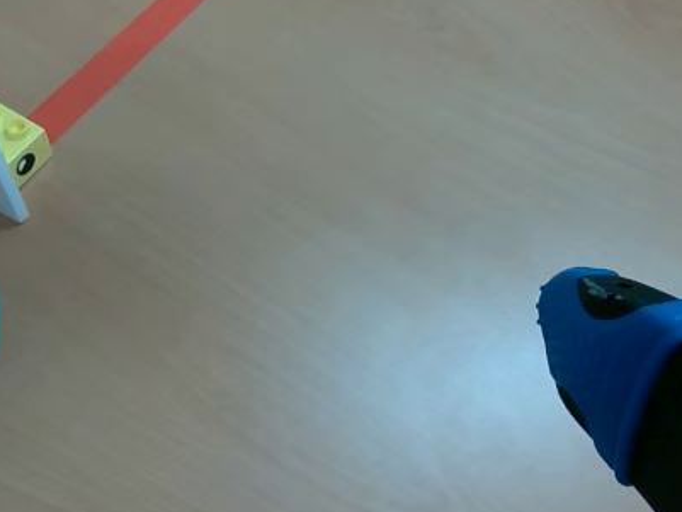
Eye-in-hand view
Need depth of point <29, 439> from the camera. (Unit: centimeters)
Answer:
26.1 cm.
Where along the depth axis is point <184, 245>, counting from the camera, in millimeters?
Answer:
310 mm.
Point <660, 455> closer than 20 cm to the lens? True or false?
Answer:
True.
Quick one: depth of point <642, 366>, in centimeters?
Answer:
8.7 cm.
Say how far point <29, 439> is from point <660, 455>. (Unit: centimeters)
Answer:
24.6 cm.
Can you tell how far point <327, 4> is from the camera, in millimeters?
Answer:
392 mm.
